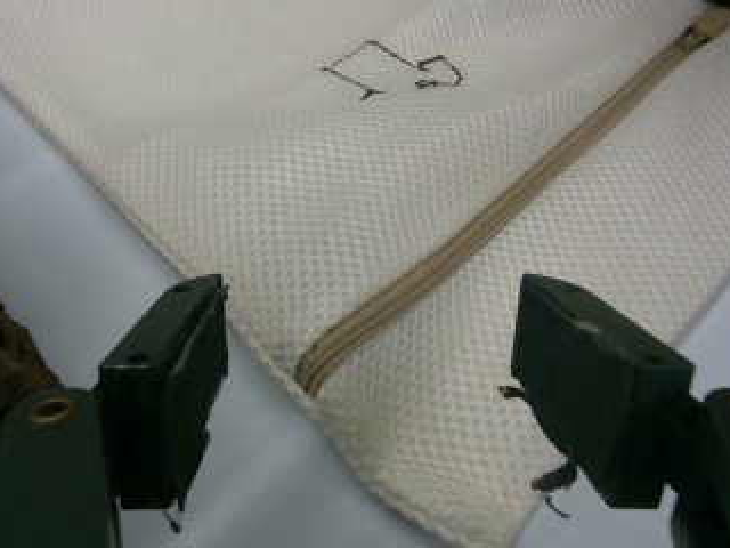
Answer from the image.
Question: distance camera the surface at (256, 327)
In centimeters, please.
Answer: 15.7 cm

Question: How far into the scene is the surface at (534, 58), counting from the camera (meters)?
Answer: 0.243 m

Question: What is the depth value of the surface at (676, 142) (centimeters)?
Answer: 21.9 cm

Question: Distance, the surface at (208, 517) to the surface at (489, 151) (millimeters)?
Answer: 162 mm

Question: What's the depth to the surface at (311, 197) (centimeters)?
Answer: 18.3 cm

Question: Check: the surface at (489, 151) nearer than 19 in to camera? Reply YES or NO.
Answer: YES

